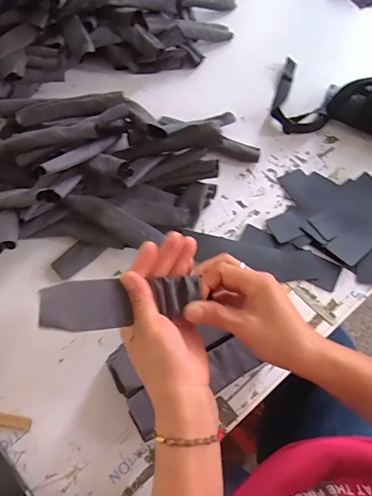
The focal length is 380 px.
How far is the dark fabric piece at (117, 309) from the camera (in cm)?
35.0
